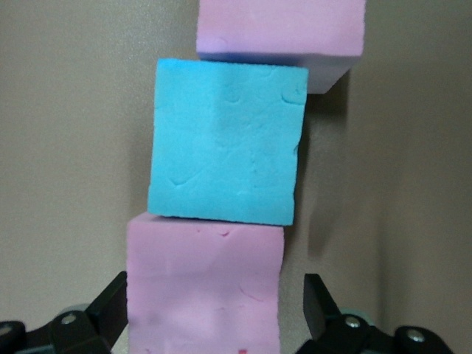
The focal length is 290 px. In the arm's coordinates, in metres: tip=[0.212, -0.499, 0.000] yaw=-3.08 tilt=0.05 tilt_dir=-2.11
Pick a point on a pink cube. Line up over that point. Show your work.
Pink cube: at (204, 287)
Spot straight below the gripper: (220, 288)
Gap right in the picture ≈ -0.004 m
Gap up in the picture ≈ 0.021 m
Picture right, in the arm's axes = (cos(yaw), sin(yaw)) = (cos(-3.08), sin(-3.08)) = (-0.998, -0.062)
Picture up, in the arm's axes = (-sin(yaw), cos(yaw)) = (0.062, -0.998)
Move = gap right · picture right + gap up · picture up = -0.004 · (-0.998, -0.062) + 0.021 · (0.062, -0.998) = (0.005, -0.021) m
New position = tip + move = (0.212, -0.499) + (0.005, -0.021) = (0.217, -0.520) m
Length of the move = √(0.005² + (-0.021)²) = 0.022 m
Lined up already (within 0.02 m)? 0.022 ≥ 0.02, so no
